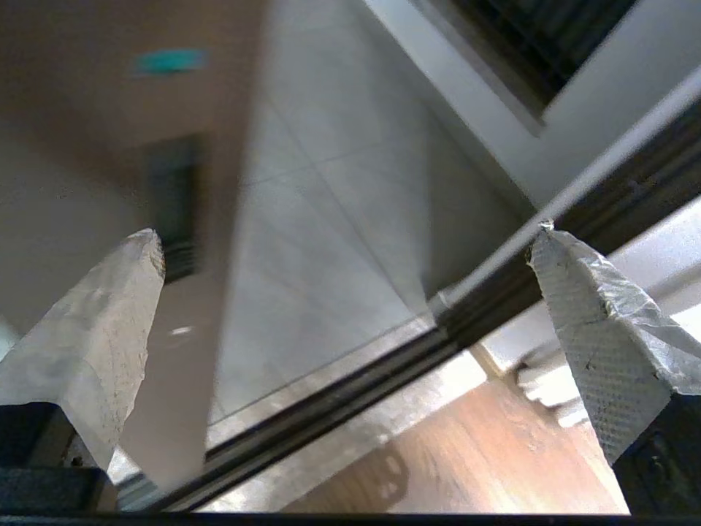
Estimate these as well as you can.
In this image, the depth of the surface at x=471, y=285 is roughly 124.1 cm.
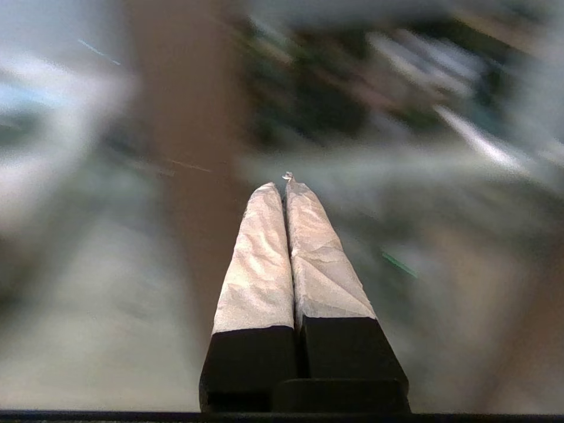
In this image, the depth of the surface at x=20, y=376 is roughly 146.0 cm.
